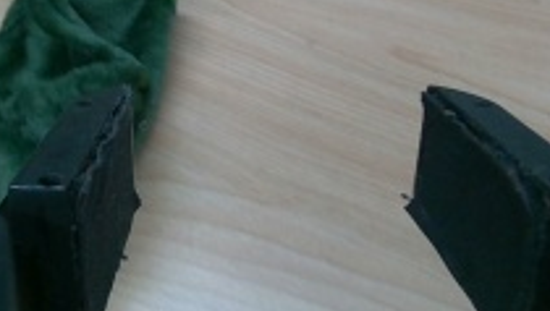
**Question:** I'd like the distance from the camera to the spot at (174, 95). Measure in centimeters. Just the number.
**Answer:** 24.4

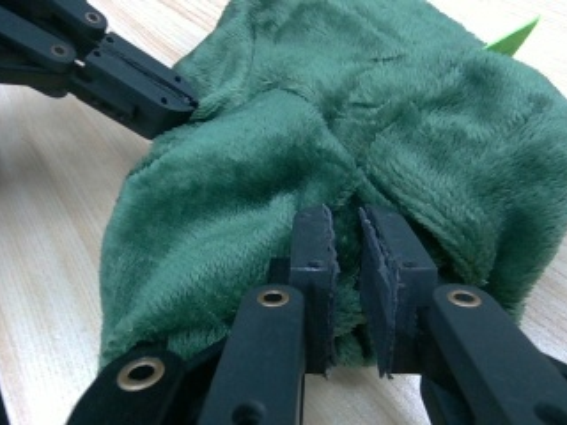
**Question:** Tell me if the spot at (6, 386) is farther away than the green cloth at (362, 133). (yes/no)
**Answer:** yes

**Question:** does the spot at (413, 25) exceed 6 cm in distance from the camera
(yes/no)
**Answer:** yes

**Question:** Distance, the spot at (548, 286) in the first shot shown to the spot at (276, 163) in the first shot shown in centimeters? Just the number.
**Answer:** 15.1

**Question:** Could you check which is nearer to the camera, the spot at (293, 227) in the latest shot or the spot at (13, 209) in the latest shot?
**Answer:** spot at (293, 227) in the latest shot

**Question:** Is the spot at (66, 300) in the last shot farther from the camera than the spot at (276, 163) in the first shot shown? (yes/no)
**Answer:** no

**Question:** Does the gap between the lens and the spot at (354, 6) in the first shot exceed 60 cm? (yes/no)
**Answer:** no

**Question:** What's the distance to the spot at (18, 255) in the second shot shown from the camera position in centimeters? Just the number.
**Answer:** 19.2

